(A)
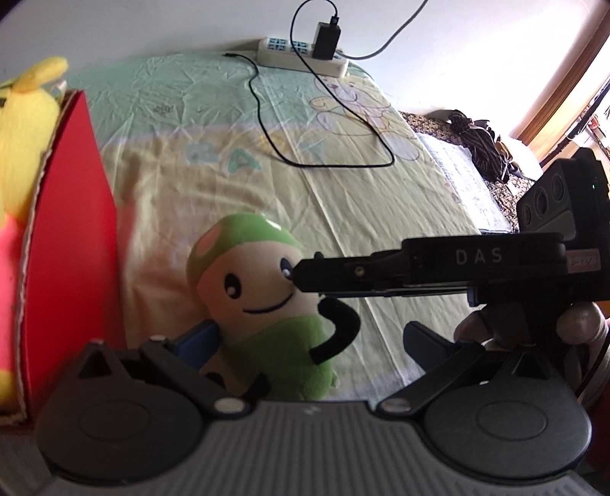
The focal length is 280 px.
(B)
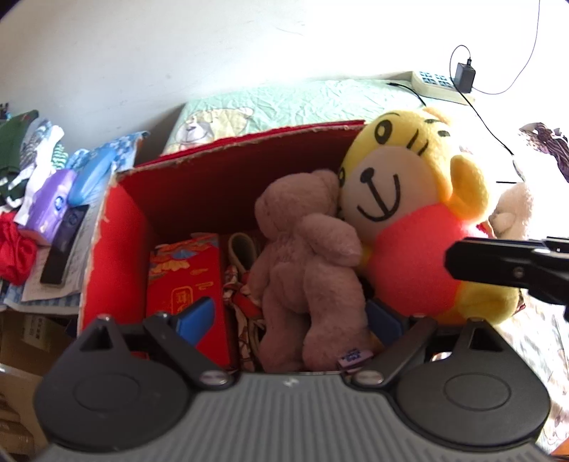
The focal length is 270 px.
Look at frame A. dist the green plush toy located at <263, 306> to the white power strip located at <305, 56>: 467 millimetres
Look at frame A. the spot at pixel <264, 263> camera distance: 143 millimetres
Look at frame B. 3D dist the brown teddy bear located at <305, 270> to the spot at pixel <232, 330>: 92 millimetres
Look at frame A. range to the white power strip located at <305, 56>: 416 millimetres
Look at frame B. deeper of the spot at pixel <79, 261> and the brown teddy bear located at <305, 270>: the spot at pixel <79, 261>
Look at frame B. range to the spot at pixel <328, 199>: 192 millimetres
